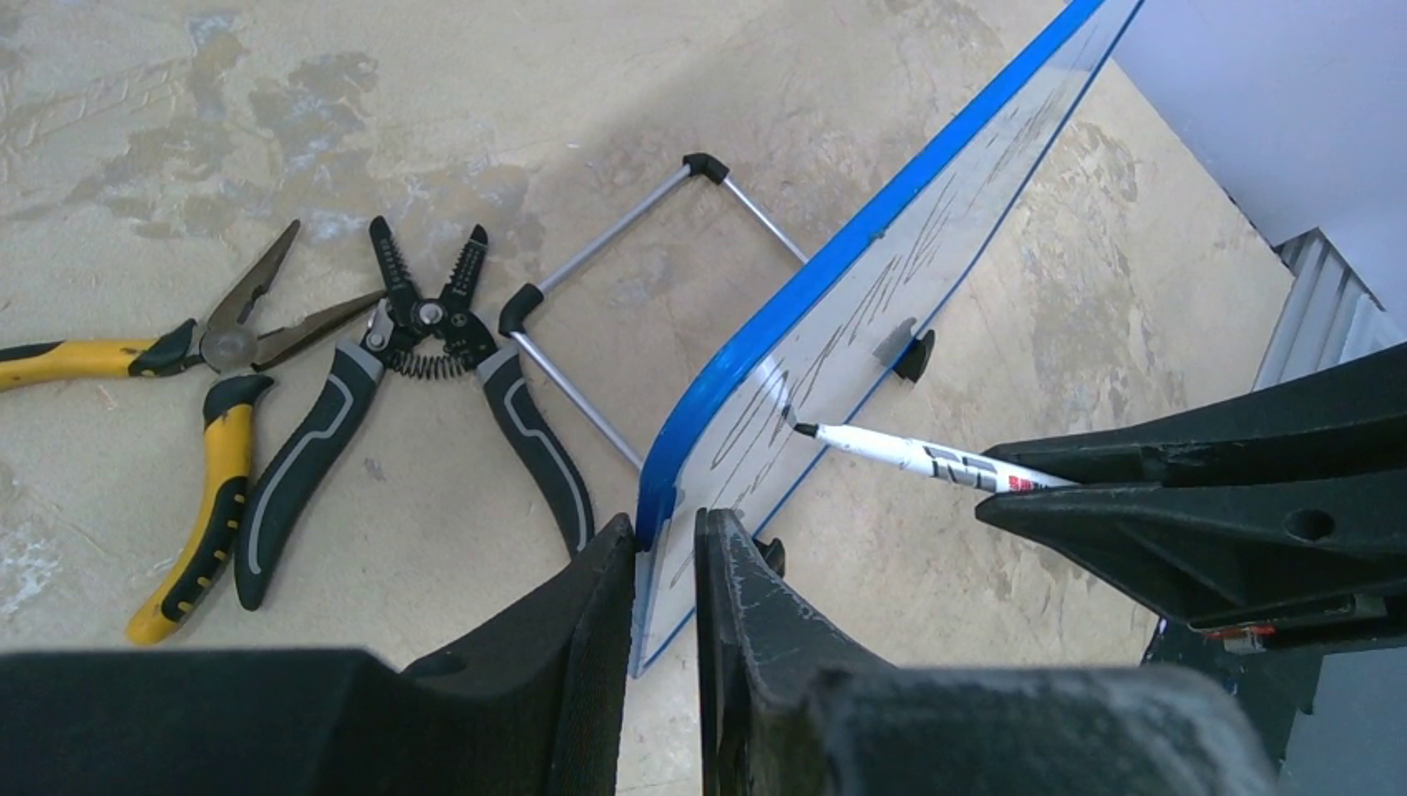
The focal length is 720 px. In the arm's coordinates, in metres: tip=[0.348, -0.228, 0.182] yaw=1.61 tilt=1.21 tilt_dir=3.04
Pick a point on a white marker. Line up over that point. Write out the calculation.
White marker: pixel (921, 456)
Where the gripper would land: (546, 590)
Offset right in the picture ≈ 0.078 m
Offset up in the picture ≈ 0.027 m
Picture right, in the arm's axes = (cos(yaw), sin(yaw)) = (cos(1.61), sin(1.61)) = (-0.039, 0.999)
Picture up, in the arm's axes = (-sin(yaw), cos(yaw)) = (-0.999, -0.039)
Move = offset right × picture right + offset up × picture up = 0.078 × (-0.039, 0.999) + 0.027 × (-0.999, -0.039) = (-0.030, 0.077) m
Goal = tip + move = (0.348, -0.228) + (-0.030, 0.077) = (0.318, -0.151) m
Distance to move = √((-0.030)² + 0.077²) = 0.083 m
Lined up already (within 0.02 m)? 0.083 ≥ 0.02, so no
